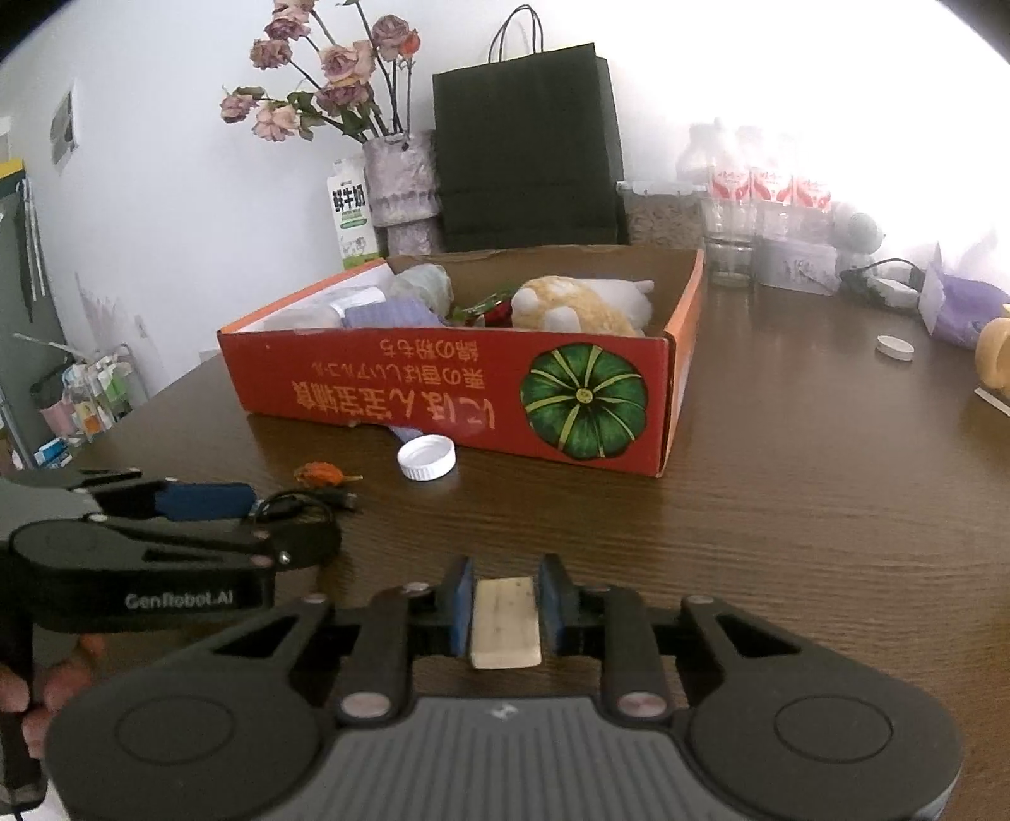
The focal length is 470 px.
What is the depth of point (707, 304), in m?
0.451
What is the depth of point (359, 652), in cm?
6.8
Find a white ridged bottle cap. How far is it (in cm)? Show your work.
Pixel: (426, 457)
Edge pixels: (398, 462), (455, 453)
Apparent span = sqrt((455 - 398)**2 + (462 - 453)**2) = 58 px
True span ~ 3.1 cm
Distance from the camera = focal length * true span / apparent span = 470 * 3.1 / 58 = 25.1 cm
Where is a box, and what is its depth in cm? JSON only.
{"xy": [591, 400], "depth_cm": 20.9}
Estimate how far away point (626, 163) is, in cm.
59.8
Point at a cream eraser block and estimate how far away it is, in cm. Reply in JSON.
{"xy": [506, 625], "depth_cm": 12.4}
